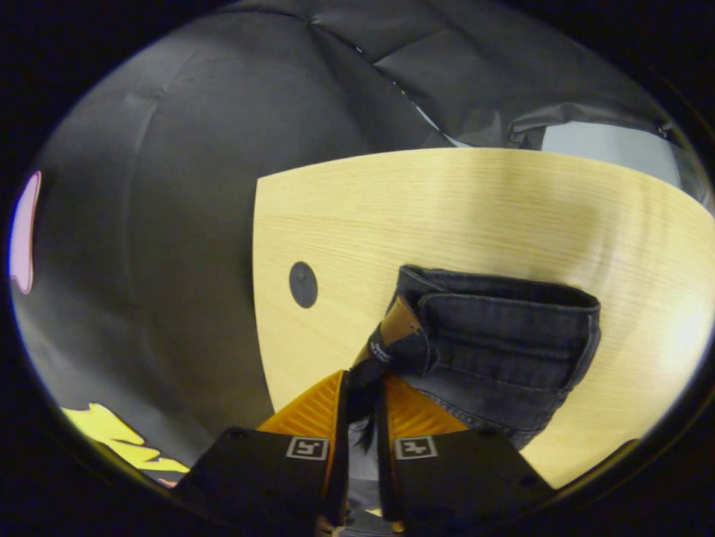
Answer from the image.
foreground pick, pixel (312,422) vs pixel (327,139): pixel (312,422)
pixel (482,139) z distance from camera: 634 millimetres
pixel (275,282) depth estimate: 333 millimetres
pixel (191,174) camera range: 248 millimetres
